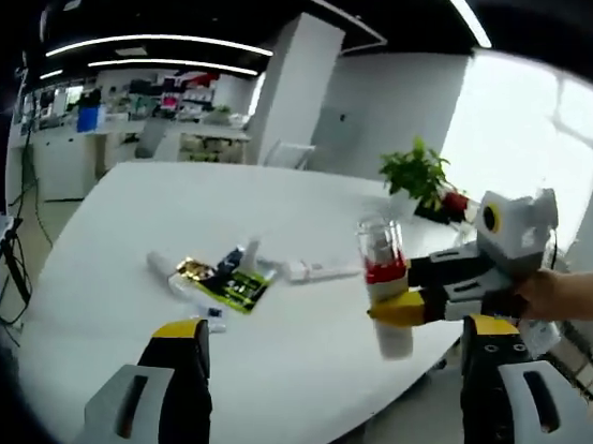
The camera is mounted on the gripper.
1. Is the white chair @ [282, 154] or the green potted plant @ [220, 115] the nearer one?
The white chair.
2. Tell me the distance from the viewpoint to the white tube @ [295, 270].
424 millimeters.
